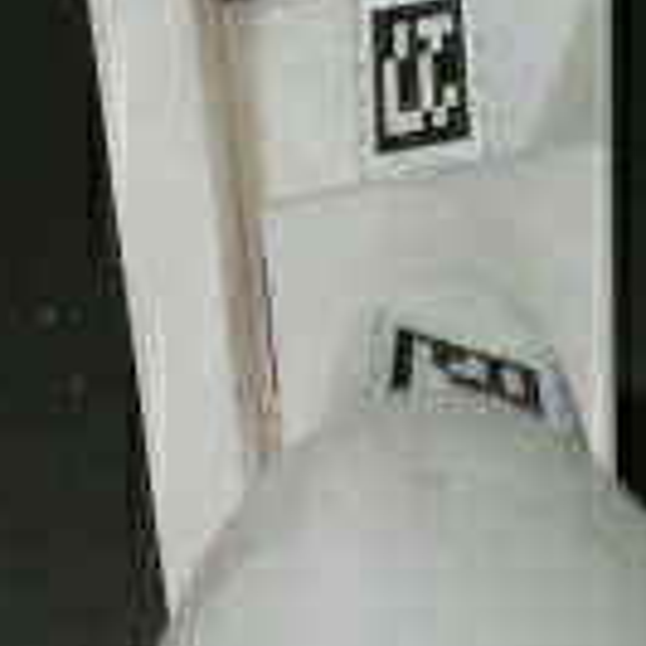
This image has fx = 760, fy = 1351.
### How far into the scene is the spot at (425, 99), counting from the camera? Give it in cm. Roughly is fine. Return JSON.
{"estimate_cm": 16}

### Depth to the spot at (570, 643), please. Give it in cm. Roughly is fine. Return JSON.
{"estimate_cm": 5}

### Which of the spot at (51, 478) and the spot at (439, 85) is the camera farther from? Return JSON.
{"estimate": "spot at (51, 478)"}

### I wonder if the spot at (7, 609) is further away from the camera than the spot at (585, 483). Return JSON.
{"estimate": true}

